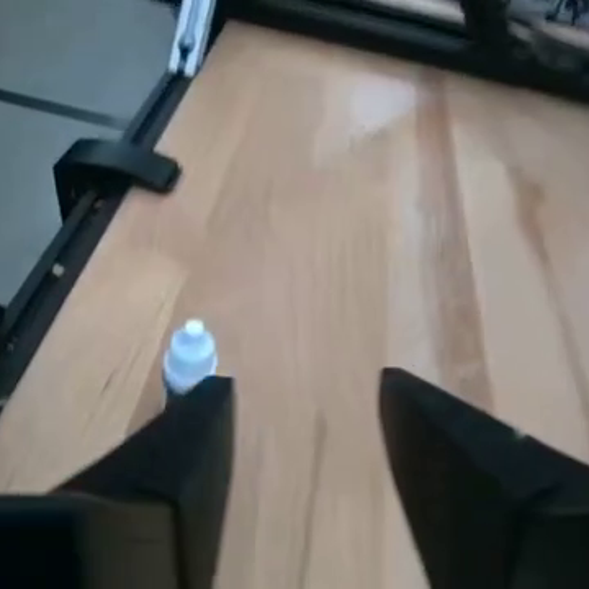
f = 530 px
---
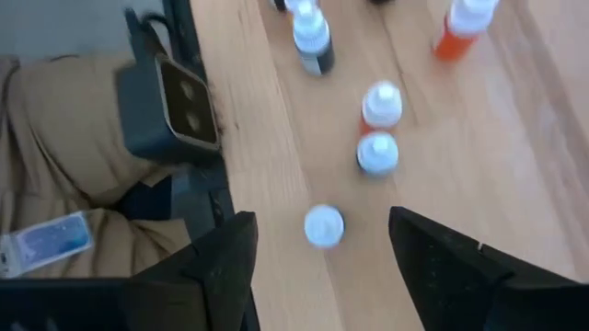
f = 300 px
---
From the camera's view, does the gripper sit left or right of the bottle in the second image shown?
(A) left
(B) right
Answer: A
